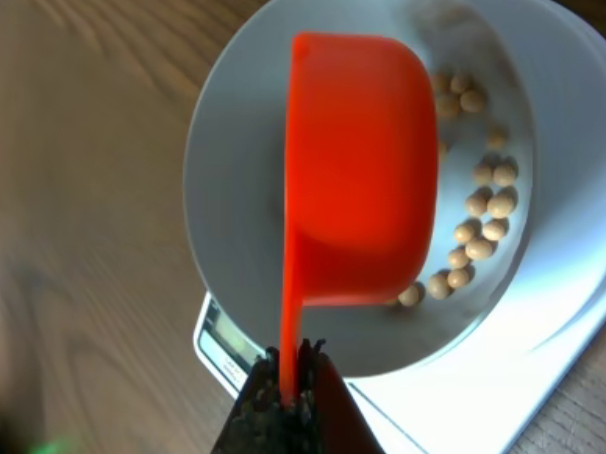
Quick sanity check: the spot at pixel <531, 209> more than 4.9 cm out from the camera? Yes
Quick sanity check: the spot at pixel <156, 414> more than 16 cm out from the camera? Yes
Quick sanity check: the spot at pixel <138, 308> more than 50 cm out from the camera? No
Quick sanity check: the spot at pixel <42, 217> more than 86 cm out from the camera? No
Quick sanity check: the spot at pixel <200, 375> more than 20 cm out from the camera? Yes
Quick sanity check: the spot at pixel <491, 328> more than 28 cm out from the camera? No
